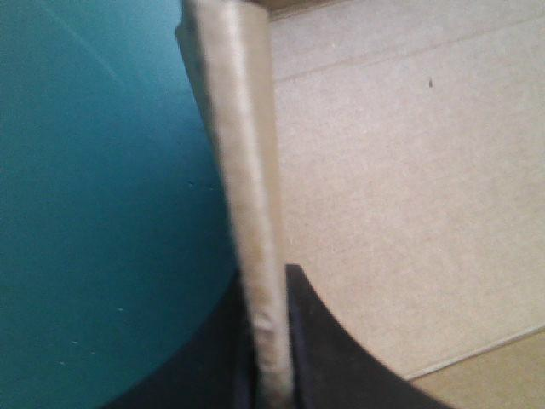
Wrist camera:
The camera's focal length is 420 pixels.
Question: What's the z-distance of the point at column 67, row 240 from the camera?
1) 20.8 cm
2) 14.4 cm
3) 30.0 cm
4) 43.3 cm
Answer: 1

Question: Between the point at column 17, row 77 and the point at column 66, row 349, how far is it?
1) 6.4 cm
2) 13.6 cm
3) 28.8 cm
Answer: 2

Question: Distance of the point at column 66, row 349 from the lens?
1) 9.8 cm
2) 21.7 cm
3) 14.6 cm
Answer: 2

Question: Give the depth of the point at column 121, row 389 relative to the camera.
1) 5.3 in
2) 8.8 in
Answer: 2

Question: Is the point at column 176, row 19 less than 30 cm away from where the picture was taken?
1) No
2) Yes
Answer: 2

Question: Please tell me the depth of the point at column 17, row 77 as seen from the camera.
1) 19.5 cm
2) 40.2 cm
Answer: 1

